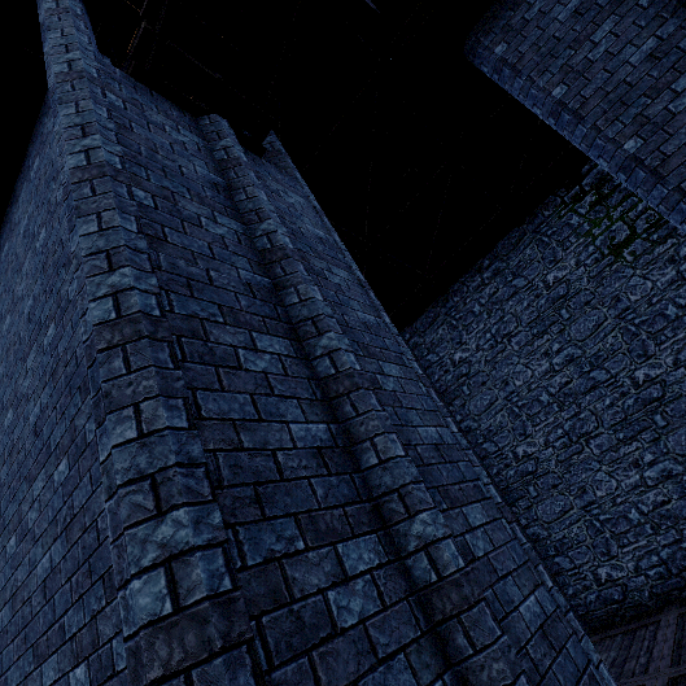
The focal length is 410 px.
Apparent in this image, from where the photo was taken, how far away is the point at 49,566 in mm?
3189

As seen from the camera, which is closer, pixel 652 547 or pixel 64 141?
pixel 64 141

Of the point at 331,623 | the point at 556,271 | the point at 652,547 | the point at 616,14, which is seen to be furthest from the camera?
the point at 556,271

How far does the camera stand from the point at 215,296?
289 centimetres

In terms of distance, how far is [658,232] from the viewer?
34.6 feet

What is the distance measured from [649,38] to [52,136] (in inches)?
306

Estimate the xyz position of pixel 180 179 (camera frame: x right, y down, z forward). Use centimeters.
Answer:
(-143, -142, 374)

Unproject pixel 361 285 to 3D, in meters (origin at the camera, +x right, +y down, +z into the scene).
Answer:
(0.22, -0.68, 5.15)

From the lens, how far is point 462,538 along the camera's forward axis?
2934 millimetres

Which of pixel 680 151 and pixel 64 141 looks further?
pixel 680 151

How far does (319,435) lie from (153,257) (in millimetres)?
1567

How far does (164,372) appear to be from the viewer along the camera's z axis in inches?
83.2

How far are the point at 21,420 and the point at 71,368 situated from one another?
1534 mm

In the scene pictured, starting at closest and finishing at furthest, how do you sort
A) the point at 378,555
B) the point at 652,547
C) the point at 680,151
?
the point at 378,555 < the point at 680,151 < the point at 652,547

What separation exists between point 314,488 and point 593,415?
10752 mm

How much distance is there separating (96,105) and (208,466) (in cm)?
334

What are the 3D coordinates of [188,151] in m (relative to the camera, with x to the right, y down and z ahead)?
(-1.55, -1.90, 4.29)

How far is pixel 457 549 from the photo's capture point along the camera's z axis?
97.6 inches

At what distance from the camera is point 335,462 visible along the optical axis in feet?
8.37

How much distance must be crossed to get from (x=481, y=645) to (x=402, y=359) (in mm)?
2725

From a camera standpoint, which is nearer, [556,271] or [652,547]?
[652,547]

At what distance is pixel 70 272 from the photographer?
394cm

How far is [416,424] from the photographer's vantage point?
144 inches
